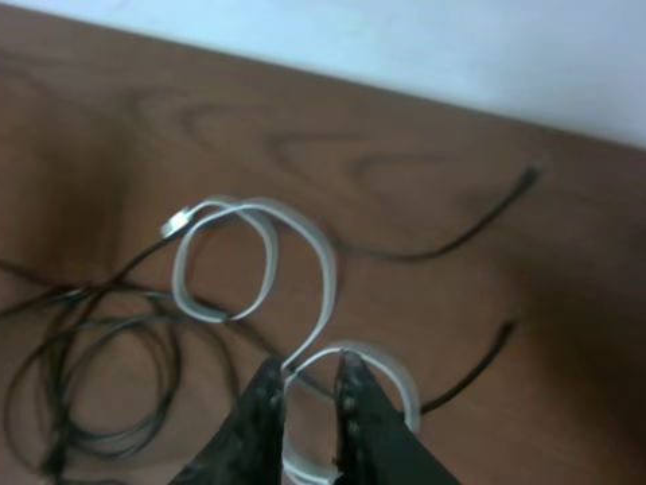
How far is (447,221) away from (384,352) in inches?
4.97

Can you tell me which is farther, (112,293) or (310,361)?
(112,293)

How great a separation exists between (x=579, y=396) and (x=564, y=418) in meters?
0.019

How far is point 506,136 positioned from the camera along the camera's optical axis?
413 mm

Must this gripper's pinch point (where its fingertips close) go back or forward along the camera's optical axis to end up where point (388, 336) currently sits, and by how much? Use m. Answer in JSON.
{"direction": "forward", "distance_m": 0.249}

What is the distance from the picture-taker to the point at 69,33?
22.65 inches

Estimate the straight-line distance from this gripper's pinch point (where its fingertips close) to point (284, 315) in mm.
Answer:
269

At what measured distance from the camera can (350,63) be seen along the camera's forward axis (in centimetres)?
44.5

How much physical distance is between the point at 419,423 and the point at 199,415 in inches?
6.49

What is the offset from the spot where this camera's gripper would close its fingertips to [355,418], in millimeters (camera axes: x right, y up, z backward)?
(10, 7, 26)

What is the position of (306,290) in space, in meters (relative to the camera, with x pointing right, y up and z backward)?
(-0.015, -0.040, -0.369)

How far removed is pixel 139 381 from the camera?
35.1cm

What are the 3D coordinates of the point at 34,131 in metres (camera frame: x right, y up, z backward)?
(-0.343, 0.132, -0.499)

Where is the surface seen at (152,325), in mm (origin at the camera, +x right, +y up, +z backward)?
(-147, -72, -371)

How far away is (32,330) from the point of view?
0.382 meters

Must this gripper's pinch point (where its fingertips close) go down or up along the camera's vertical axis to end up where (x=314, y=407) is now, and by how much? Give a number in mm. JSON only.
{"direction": "down", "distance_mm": 89}

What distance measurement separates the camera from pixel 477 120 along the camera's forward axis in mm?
425

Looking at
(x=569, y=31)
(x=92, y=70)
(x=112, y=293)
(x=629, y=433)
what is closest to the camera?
(x=629, y=433)

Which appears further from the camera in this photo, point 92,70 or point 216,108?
point 92,70

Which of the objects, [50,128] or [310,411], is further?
[50,128]

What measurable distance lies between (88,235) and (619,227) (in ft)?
1.562

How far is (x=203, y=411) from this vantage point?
1.097 ft

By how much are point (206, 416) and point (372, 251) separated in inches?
7.41

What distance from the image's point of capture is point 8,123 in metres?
0.511

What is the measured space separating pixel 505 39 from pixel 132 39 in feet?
1.477

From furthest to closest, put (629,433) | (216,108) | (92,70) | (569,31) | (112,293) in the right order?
(92,70) > (216,108) > (112,293) > (569,31) > (629,433)

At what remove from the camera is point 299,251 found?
38.6cm
